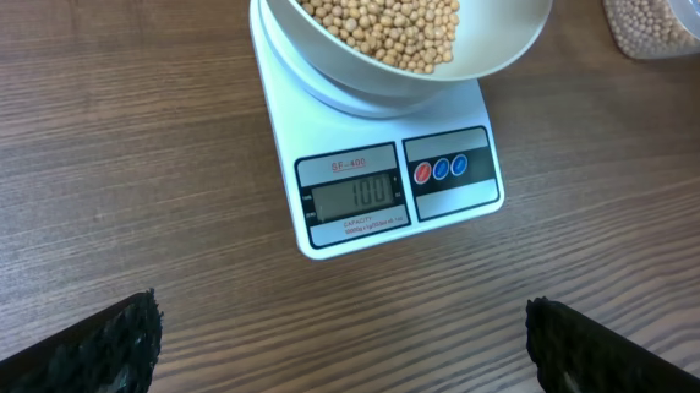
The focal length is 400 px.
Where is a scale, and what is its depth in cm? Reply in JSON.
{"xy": [392, 175], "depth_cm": 25.7}
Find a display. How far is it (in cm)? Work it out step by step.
Position in the image: (359, 195)
Edge pixels: (314, 206), (390, 187)
Span in the image = sqrt((390 - 314)^2 + (206 - 187)^2) = 78 px
True span ≈ 5.1 cm
Distance = focal length * true span / span in the image = 400 * 5.1 / 78 = 26.2 cm
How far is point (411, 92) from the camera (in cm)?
20.6
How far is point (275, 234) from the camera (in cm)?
24.8
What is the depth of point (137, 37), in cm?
24.7
